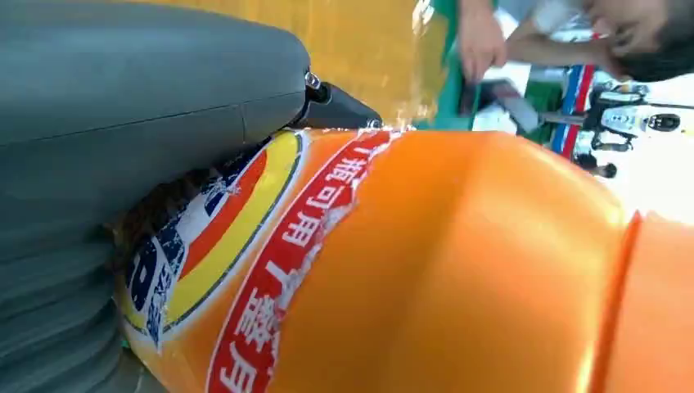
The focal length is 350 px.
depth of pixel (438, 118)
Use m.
0.620 metres.

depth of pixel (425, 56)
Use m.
0.538 metres.

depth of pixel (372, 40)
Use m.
0.429 metres.

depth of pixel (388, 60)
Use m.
0.461 metres.

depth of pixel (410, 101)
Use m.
0.524 metres.

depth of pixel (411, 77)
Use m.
0.514 metres.

